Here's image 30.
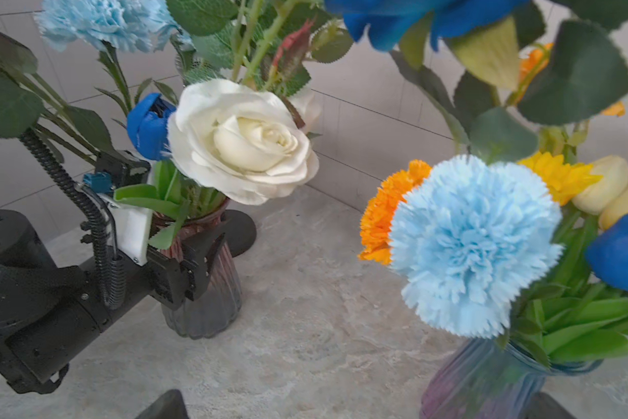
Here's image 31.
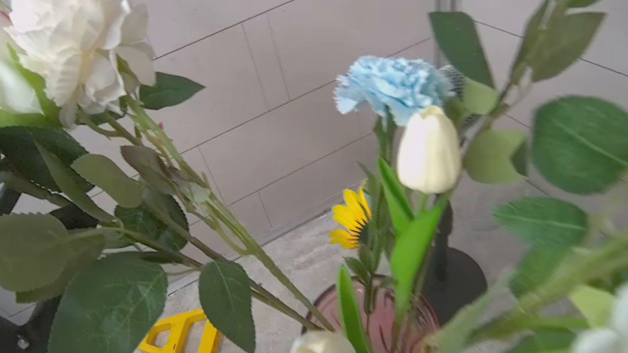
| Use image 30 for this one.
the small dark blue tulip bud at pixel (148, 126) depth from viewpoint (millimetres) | 213 |
